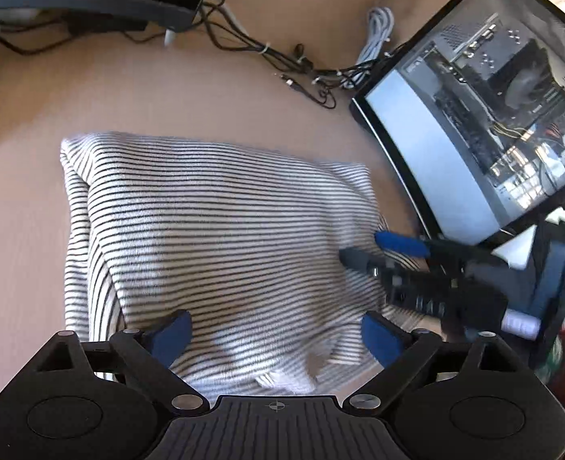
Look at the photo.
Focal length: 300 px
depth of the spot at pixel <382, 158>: 19 inches.
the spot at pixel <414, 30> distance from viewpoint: 18 inches.
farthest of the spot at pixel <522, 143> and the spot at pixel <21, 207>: The spot at pixel <522, 143>.
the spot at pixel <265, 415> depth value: 2 inches.
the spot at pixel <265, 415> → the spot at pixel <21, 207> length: 8 inches.
